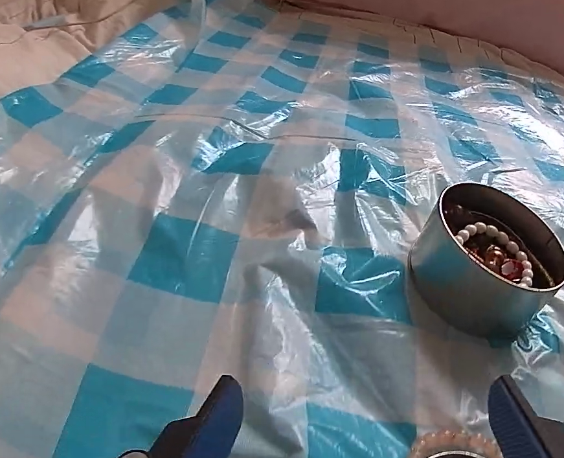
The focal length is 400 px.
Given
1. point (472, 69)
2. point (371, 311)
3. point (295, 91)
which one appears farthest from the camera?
point (472, 69)

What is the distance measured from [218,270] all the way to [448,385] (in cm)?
14.4

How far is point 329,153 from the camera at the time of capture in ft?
1.06

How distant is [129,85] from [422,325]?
14.35 inches

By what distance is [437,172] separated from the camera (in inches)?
12.81

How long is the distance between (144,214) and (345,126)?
0.21 m

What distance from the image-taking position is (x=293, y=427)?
15.2cm

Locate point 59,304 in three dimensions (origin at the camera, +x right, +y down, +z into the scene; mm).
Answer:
(-120, 35, 186)

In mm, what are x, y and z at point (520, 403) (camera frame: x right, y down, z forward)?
(61, 45, 83)

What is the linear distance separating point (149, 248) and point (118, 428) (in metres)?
0.11

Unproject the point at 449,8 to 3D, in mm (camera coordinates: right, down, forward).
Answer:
(325, -485, 709)

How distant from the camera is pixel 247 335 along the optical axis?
198 millimetres

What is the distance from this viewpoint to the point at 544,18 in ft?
2.09

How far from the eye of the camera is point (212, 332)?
20.0 cm

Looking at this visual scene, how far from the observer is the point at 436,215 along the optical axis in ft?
0.73

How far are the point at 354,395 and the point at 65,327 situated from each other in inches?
5.91

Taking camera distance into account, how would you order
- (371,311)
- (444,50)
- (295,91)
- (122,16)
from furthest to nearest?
(444,50) > (122,16) > (295,91) > (371,311)

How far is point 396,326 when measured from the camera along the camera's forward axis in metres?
0.20

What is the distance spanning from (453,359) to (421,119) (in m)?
0.31

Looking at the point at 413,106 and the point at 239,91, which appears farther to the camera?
the point at 413,106

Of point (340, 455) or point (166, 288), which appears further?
point (166, 288)

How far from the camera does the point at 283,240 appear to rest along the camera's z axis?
252 millimetres
